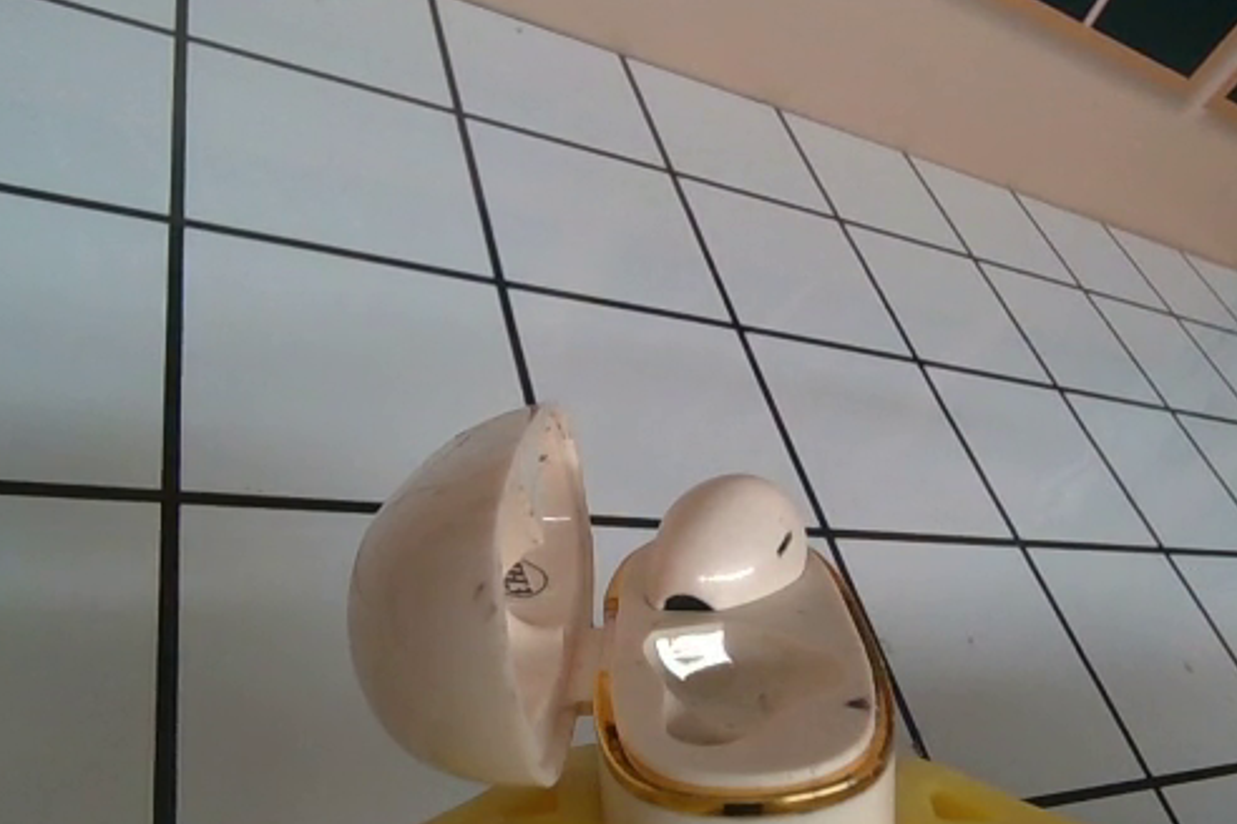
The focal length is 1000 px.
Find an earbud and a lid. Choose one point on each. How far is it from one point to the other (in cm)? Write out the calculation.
Earbud: at (732, 538), depth ≈ 8.2 cm
Lid: at (476, 569), depth ≈ 7.2 cm
Difference in the image plane ≈ 1.9 cm
Depth difference = 8.2 - 7.2 = 1.0 cm
Straight-line distance = √(difference in the image plane² + depth difference²) = √(1.9² + 1.0²) = 2.1 cm
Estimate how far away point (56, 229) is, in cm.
26.4
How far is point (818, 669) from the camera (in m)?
0.076
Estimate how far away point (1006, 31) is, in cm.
57.0
